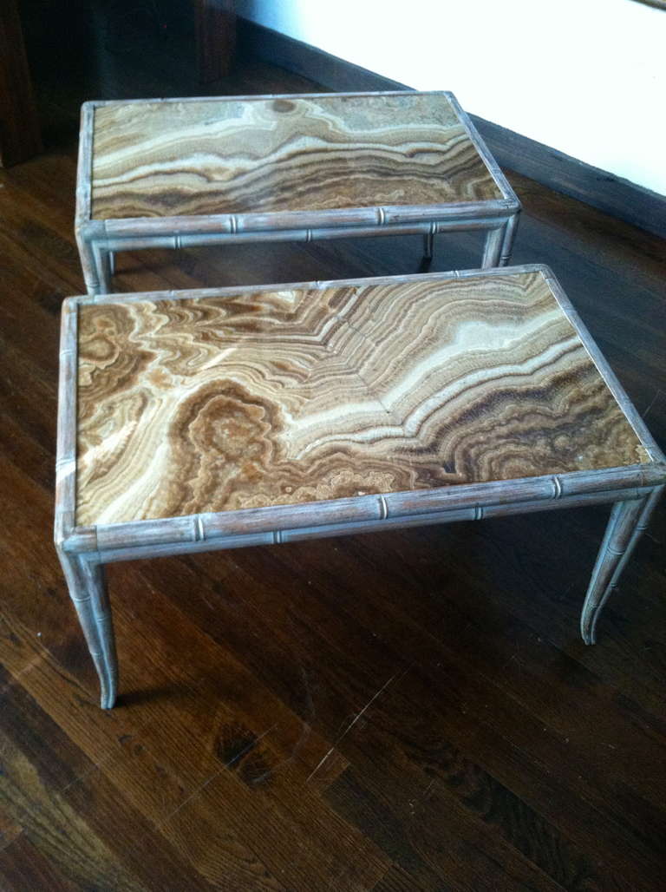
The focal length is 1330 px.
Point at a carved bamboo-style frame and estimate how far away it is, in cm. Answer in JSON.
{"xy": [285, 222], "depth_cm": 203.3}
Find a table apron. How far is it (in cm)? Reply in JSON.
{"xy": [363, 527], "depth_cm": 165.1}
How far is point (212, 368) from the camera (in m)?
1.78
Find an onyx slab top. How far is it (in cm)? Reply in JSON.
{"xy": [334, 392], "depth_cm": 176.7}
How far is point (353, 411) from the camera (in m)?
1.74
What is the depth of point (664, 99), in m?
2.54
